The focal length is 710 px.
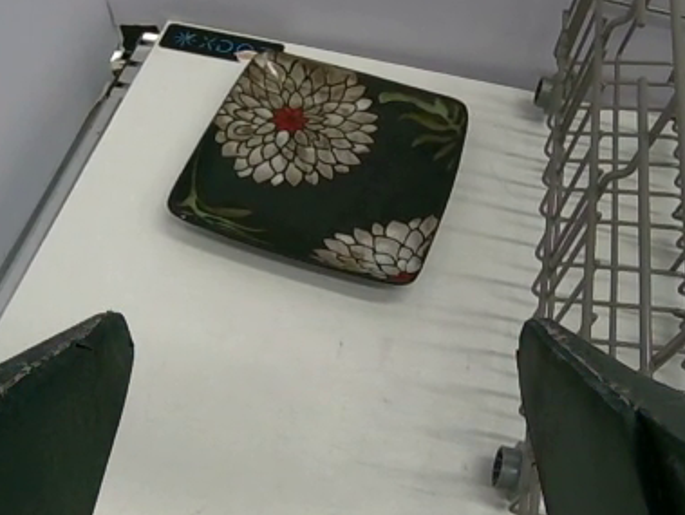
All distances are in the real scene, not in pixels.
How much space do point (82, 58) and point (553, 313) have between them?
0.445 metres

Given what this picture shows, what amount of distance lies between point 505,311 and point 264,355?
0.172 meters

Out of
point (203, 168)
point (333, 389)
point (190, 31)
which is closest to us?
point (333, 389)

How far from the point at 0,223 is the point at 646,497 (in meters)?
0.538

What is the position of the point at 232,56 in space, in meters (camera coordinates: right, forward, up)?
(-0.098, 0.634, 0.180)

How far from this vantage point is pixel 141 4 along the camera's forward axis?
25.43 inches

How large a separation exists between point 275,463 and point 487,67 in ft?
1.299

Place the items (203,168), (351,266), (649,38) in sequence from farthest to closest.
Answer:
(649,38) > (203,168) > (351,266)

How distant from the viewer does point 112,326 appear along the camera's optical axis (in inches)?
5.57

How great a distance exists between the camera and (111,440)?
0.141 metres

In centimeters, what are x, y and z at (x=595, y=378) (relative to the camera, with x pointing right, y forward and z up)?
(3.7, 10.3, -1.8)

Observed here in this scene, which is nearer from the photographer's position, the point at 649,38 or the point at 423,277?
the point at 423,277

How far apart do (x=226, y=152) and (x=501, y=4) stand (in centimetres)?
25.6

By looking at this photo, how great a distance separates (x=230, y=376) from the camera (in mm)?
466

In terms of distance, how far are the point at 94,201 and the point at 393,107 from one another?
0.249 m

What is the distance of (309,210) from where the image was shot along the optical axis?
1.753 ft

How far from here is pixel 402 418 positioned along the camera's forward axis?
1.501 ft

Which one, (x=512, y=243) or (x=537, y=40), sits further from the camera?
(x=537, y=40)

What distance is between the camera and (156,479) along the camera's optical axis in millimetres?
426

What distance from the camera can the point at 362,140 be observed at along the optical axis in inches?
22.59

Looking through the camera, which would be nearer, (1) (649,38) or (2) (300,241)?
(2) (300,241)

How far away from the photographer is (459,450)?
1.468 ft

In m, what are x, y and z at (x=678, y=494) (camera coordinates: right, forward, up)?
(0.037, 0.077, -0.026)
